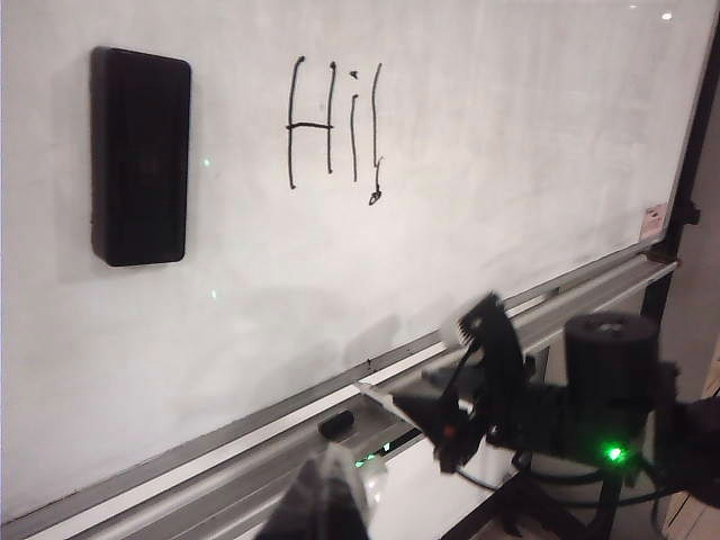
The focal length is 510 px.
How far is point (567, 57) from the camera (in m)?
0.61
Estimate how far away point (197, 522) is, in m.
0.40
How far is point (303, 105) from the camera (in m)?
0.39
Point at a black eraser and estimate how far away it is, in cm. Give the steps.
Location: (141, 156)
Edge pixels: (140, 52), (140, 264)
Size in pixels = 264 - 52 = 212 px
Real size ~ 12.5 cm
Depth = focal length * real size / size in pixels = 510 * 12.5 / 212 = 30.1 cm
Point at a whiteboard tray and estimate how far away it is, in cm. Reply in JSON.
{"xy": [585, 296], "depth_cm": 81.2}
